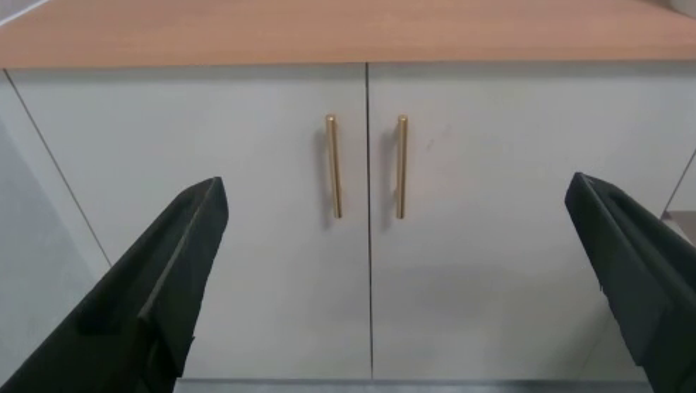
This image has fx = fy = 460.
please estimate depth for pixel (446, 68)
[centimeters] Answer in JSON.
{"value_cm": 49.5}
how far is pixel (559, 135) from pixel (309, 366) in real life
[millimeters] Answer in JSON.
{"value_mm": 618}
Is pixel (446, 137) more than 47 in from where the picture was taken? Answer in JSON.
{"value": false}
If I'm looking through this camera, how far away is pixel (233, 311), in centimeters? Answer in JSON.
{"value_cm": 78.2}
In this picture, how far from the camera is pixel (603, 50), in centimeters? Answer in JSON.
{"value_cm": 46.4}
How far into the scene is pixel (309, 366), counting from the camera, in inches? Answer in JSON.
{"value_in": 34.8}
